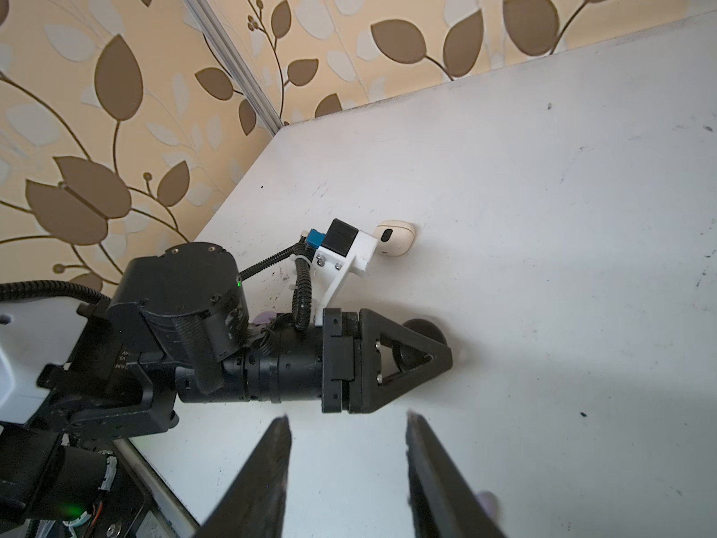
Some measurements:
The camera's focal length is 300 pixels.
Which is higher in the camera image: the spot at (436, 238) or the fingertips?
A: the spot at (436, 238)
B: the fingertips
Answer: A
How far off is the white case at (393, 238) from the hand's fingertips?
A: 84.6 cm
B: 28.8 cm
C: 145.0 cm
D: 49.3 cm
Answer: B
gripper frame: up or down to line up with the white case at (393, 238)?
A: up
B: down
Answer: B
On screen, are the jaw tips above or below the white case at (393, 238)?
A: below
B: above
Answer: A
